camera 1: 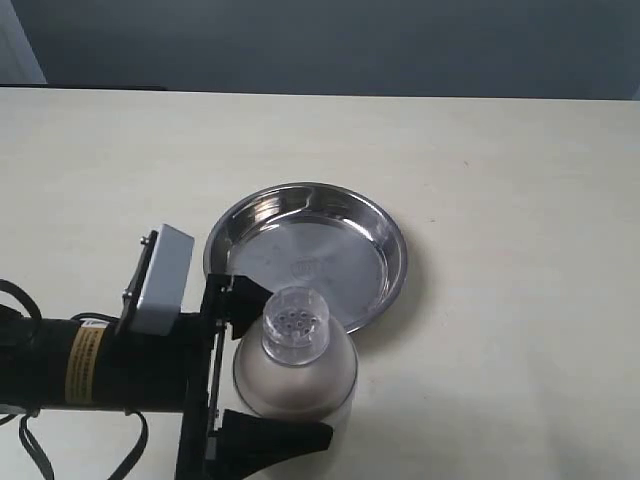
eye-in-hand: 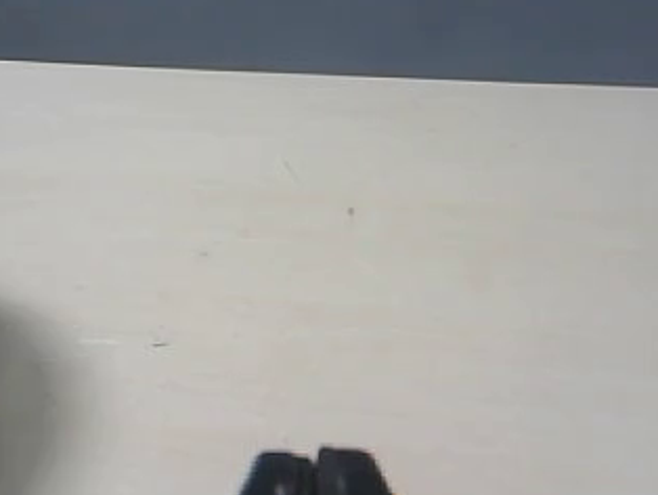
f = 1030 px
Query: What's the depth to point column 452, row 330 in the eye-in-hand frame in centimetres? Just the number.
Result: 41.0
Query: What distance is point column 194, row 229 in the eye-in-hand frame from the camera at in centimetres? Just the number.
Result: 47.8
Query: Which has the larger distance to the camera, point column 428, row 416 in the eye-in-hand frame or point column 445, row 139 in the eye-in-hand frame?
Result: point column 445, row 139 in the eye-in-hand frame
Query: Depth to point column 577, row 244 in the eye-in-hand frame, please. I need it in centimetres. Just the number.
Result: 46.2
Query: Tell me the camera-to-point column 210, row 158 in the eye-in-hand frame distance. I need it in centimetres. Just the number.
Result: 53.8
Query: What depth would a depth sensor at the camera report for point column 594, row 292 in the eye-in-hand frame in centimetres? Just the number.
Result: 43.1
